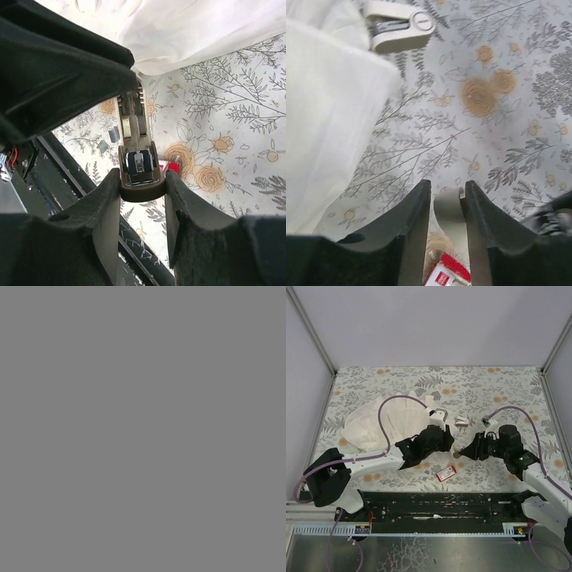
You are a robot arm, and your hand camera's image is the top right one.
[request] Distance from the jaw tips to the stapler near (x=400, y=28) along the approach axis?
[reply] ~17.9 centimeters
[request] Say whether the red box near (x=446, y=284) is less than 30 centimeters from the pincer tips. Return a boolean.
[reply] True
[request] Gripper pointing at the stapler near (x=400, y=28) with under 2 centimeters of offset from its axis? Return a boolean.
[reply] False
